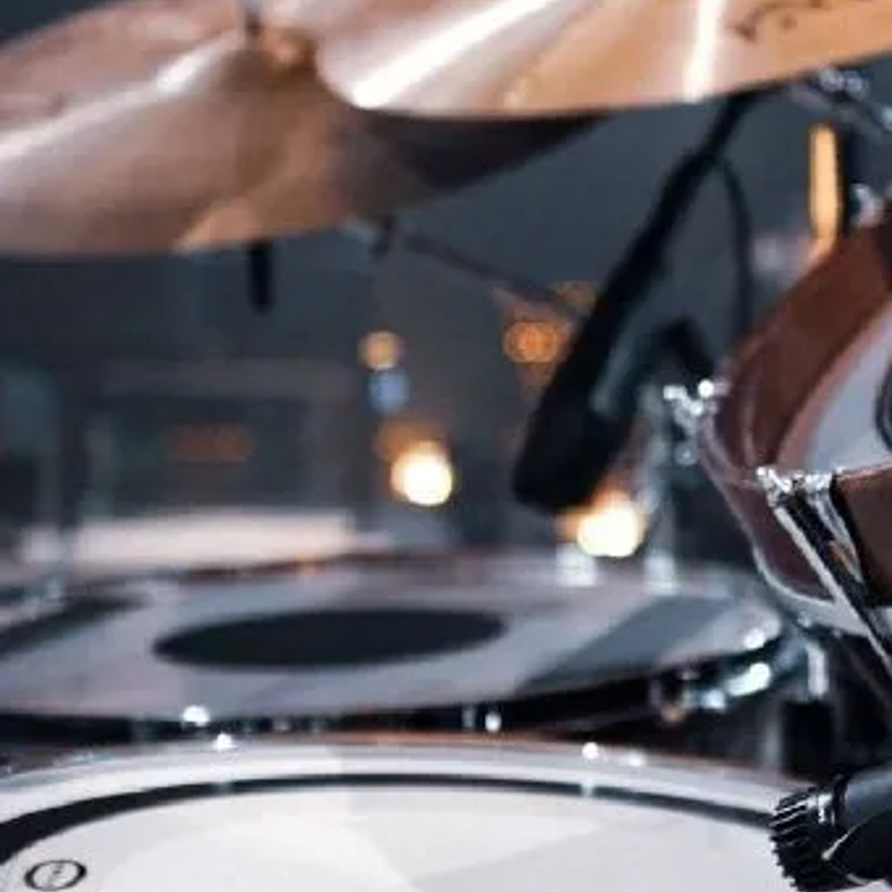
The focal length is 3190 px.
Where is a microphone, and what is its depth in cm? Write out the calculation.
Pixel: (615, 350)
Edges: (541, 507), (730, 98)
Apparent size = √((730 − 541)² + (507 − 98)²) = 451 px
Real size ≈ 22.8 cm
Distance from the camera = focal length × real size ÷ apparent size = 3190 × 22.8 ÷ 451 = 161.3 cm
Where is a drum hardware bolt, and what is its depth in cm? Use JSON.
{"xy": [840, 570], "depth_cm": 104.9}
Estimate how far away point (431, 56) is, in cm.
140.0
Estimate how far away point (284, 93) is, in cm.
166.6
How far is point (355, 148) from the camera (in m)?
1.655
